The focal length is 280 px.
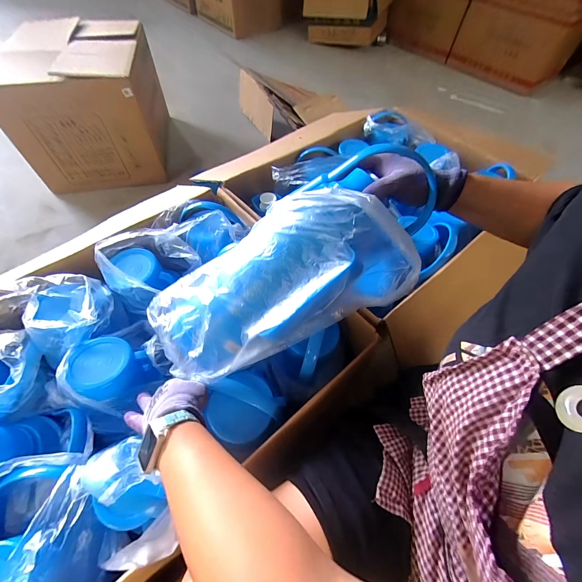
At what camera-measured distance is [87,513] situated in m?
0.37

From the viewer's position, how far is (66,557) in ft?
1.10

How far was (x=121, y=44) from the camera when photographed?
1.19 m

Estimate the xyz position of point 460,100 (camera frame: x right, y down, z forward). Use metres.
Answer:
(1.182, -1.326, 1.971)

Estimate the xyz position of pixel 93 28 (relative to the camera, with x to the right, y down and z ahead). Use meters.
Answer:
(-0.913, -1.213, 1.309)

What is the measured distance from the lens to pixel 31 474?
0.39 meters

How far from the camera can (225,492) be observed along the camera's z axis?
0.731 ft

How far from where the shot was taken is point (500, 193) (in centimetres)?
39.0

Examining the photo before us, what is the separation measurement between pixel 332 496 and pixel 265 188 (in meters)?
0.68

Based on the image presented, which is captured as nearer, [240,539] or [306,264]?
[240,539]

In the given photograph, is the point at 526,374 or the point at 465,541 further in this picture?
the point at 465,541

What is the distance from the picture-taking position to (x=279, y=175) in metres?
0.72

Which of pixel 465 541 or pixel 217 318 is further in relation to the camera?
pixel 217 318

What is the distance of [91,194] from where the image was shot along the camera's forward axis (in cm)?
134.3

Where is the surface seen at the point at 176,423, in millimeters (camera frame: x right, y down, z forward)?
(-119, 137, 293)

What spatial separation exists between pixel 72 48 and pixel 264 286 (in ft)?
5.12

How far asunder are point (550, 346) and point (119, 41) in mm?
1723

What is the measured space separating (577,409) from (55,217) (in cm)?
166.1

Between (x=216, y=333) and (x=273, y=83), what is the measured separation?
1.72 meters

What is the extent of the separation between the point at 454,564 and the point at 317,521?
0.467 feet

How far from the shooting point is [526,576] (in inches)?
6.15

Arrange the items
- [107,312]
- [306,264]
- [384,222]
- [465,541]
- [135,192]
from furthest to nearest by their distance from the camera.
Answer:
1. [135,192]
2. [107,312]
3. [306,264]
4. [384,222]
5. [465,541]

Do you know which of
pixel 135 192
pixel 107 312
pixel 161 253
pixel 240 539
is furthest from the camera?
pixel 135 192
